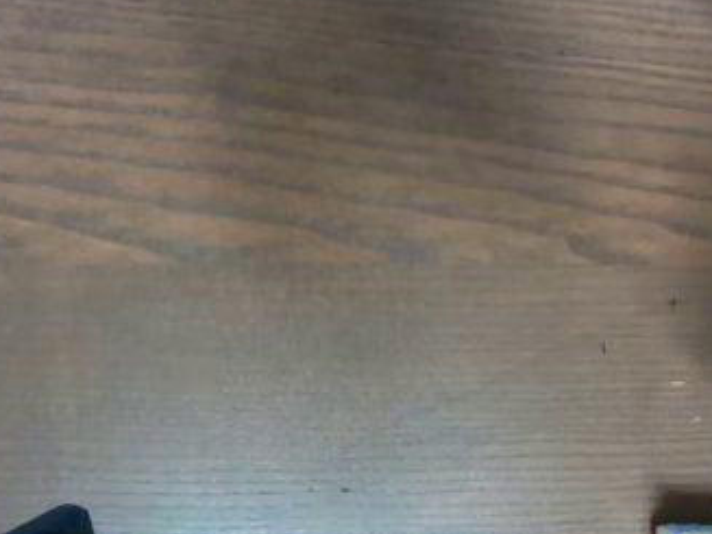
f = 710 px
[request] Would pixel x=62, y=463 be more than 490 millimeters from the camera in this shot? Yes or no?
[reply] no
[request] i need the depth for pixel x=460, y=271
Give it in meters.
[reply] about 0.300 meters
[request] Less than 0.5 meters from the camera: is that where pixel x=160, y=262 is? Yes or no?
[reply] yes
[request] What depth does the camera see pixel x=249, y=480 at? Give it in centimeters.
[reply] about 28.5 centimeters
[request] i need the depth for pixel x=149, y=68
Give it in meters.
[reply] about 0.305 meters
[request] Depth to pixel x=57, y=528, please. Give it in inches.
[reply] about 3.6 inches
